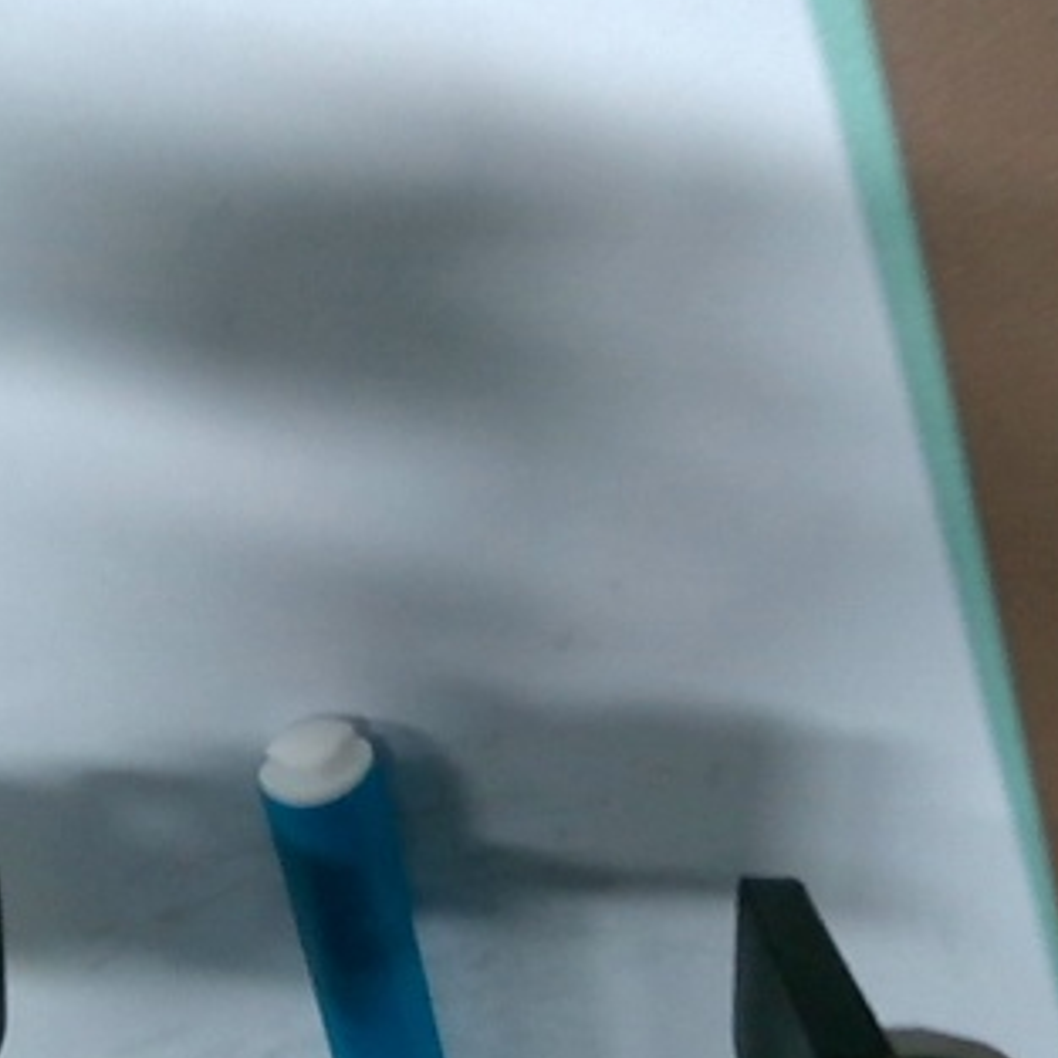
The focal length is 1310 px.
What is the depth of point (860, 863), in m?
0.19
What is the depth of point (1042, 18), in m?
0.16
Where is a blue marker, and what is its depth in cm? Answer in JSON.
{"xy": [370, 978], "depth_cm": 17.4}
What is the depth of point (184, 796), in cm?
18.2
